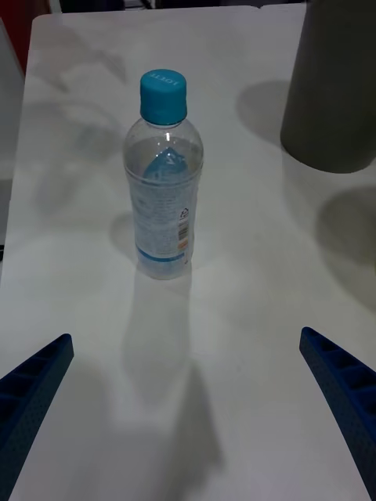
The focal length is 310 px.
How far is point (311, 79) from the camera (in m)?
0.393
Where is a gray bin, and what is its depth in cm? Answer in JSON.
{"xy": [333, 85], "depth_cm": 37.5}
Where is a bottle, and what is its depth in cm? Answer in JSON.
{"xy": [163, 180], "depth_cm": 23.1}
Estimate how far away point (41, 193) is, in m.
0.421
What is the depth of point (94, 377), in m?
0.291
